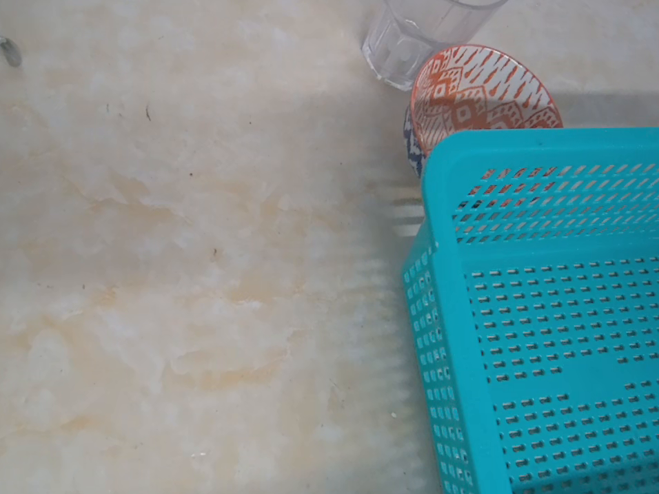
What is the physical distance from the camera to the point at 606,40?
0.498 metres

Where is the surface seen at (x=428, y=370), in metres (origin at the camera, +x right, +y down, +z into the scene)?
(0.060, 0.074, 0.306)

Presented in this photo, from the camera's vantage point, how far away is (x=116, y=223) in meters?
0.283

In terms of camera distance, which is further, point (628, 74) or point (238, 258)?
point (628, 74)

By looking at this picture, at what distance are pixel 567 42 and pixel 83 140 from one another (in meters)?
0.434

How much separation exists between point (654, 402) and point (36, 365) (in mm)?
433

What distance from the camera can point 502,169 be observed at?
0.944 feet

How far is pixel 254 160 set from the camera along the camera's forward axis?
33.1cm

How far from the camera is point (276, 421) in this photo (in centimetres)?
28.3

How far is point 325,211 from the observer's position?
33.8 cm

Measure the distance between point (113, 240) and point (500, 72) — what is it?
0.949ft

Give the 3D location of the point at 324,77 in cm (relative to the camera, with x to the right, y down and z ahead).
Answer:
(-0.7, -12.3, 37.3)

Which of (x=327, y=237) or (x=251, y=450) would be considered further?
(x=327, y=237)

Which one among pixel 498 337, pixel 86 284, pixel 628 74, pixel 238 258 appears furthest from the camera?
pixel 628 74

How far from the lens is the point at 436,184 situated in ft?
0.816

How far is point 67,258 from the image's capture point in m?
0.266

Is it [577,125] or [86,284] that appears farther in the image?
[577,125]

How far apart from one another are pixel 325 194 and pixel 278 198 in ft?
0.117

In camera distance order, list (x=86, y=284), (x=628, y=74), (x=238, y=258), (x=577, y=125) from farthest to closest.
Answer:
(x=628, y=74), (x=577, y=125), (x=238, y=258), (x=86, y=284)

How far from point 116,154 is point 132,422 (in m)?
0.164

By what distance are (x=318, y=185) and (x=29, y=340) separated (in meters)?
0.214

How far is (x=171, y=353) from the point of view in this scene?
272mm

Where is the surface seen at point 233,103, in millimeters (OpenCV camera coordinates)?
(-72, -98, 339)
